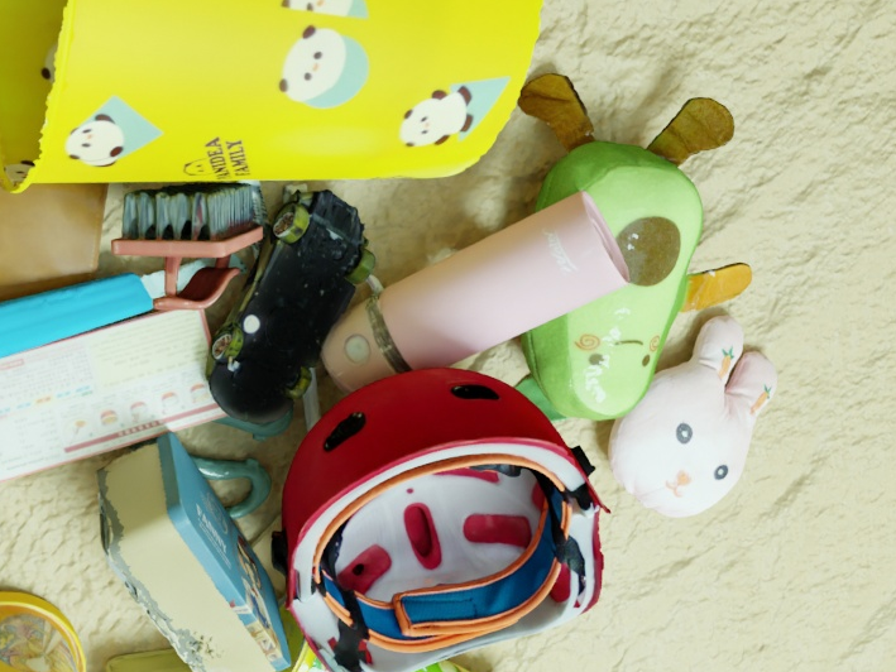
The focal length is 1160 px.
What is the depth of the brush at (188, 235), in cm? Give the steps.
Edges: (112, 241), (260, 241)
Real span across the line of sight ~ 8.7 cm
Span in pixels = 260 - 112 = 148 px
Distance = focal length * real span / span in pixels = 1160 * 8.7 / 148 = 68.2 cm
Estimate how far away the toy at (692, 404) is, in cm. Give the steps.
Edges: (762, 353), (635, 499)
Real span across the line of sight ~ 14.8 cm
Span in pixels = sqrt((762 - 635)**2 + (499 - 353)**2) = 194 px
Distance = focal length * real span / span in pixels = 1160 * 14.8 / 194 = 88.5 cm
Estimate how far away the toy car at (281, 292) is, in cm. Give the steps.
Edges: (342, 201), (235, 419)
Real span across the line of sight ~ 15.6 cm
Span in pixels = sqrt((342 - 235)**2 + (419 - 201)**2) = 243 px
Distance = focal length * real span / span in pixels = 1160 * 15.6 / 243 = 74.5 cm
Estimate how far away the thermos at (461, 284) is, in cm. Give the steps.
Edges: (327, 368), (613, 234)
Real span across the line of sight ~ 20.4 cm
Span in pixels = sqrt((613 - 327)**2 + (368 - 234)**2) = 316 px
Distance = focal length * real span / span in pixels = 1160 * 20.4 / 316 = 74.9 cm
